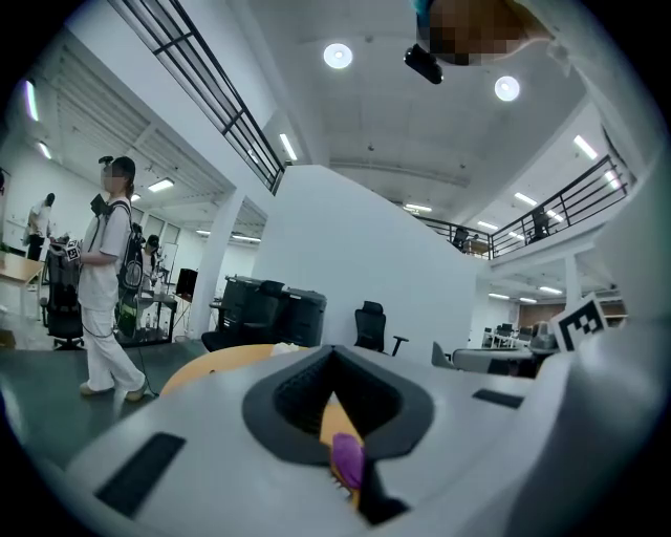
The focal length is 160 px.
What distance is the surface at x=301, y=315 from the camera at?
~1.72 metres.

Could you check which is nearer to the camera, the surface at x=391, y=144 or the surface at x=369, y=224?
The surface at x=369, y=224.

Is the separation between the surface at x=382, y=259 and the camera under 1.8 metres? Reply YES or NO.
NO.

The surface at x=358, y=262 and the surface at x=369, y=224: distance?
~0.68 metres.

